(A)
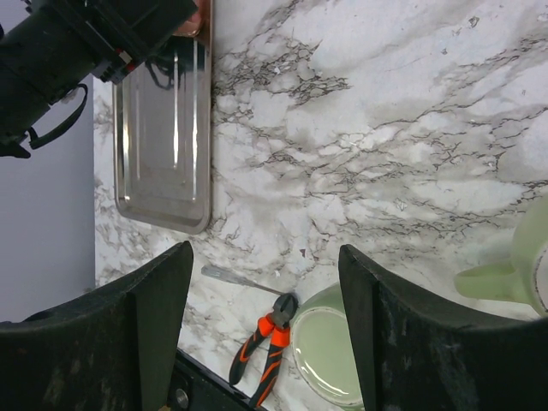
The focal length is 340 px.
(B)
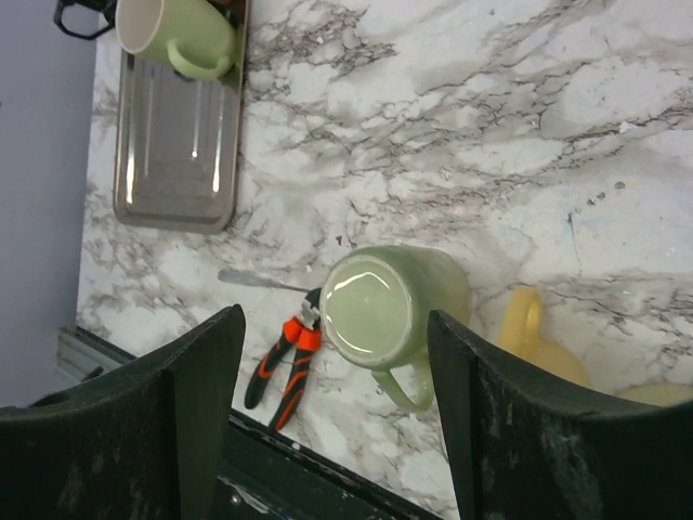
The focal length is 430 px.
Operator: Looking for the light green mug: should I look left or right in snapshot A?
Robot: right
